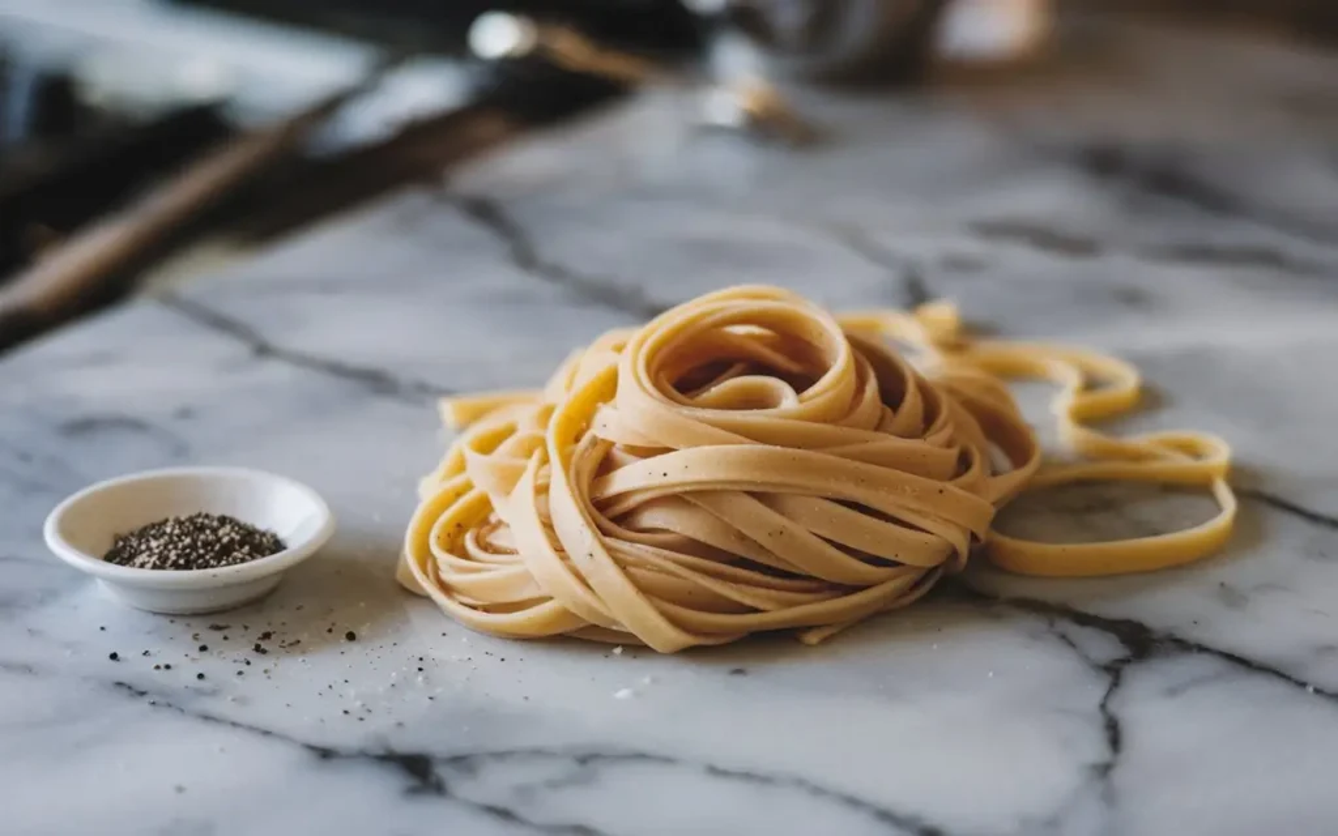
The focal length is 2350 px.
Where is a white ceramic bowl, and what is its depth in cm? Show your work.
Position in the image: (177, 499)
Edge pixels: (48, 540), (332, 525)
Apparent span = sqrt((332 - 48)**2 + (540 - 525)**2) = 284 px
Physical span ~ 7.1 cm
Distance = focal length * physical span / apparent span = 2350 * 7.1 / 284 = 58.8 cm
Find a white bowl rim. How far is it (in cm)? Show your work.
Position in the image: (188, 572)
Edge pixels: (45, 538), (333, 530)
Apparent span = sqrt((333 - 45)**2 + (538 - 530)**2) = 288 px
Physical span ~ 6.8 cm
Distance = focal length * physical span / apparent span = 2350 * 6.8 / 288 = 55.5 cm
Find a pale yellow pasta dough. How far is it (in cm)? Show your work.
Position in the image: (774, 474)
Edge pixels: (412, 520), (1215, 440)
Apparent span = sqrt((1215 - 412)**2 + (520 - 440)**2) = 807 px
Physical span ~ 19.8 cm
Distance = focal length * physical span / apparent span = 2350 * 19.8 / 807 = 57.7 cm
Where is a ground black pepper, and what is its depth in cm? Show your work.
Position in the image: (192, 544)
Edge pixels: (103, 555), (282, 541)
Apparent span = sqrt((282 - 103)**2 + (555 - 541)**2) = 180 px
Physical span ~ 4.4 cm
Distance = focal length * physical span / apparent span = 2350 * 4.4 / 180 = 57.4 cm
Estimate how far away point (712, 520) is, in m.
0.560
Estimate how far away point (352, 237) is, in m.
0.825
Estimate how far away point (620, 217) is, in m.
0.858
